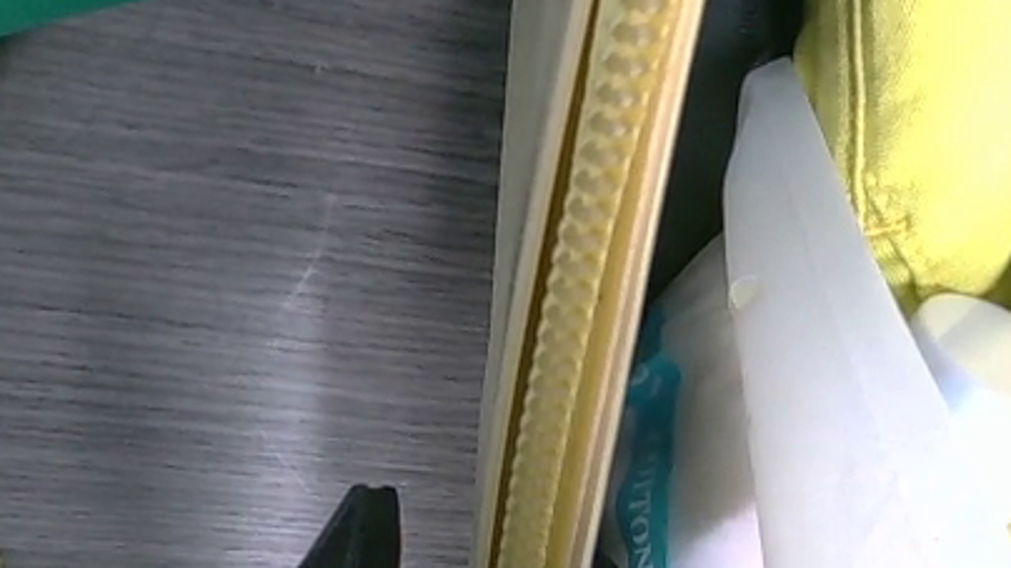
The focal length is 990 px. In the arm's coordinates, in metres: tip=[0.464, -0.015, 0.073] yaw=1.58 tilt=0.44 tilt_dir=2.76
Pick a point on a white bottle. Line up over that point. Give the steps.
White bottle: pixel (839, 434)
Spot straight below the gripper: (424, 362)
Gap right in the picture ≈ 0.032 m
Gap up in the picture ≈ 0.033 m, after correcting for the viewing angle (in raw pixels, the point is below the landing spot)
Picture right, in the arm's axes = (cos(yaw), sin(yaw)) = (cos(1.58), sin(1.58)) = (-0.009, 1.000)
Picture up, in the arm's axes = (-sin(yaw), cos(yaw)) = (-1.000, -0.009)
Move = gap right × picture right + gap up × picture up = 0.032 × (-0.009, 1.000) + 0.033 × (-1.000, -0.009) = (-0.033, 0.032) m
Target = tip + move = (0.464, -0.015) + (-0.033, 0.032) = (0.431, 0.017) m
Length of the move = √((-0.033)² + 0.032²) = 0.046 m
Already lined up (within 0.02 m)? 0.046 ≥ 0.02, so no
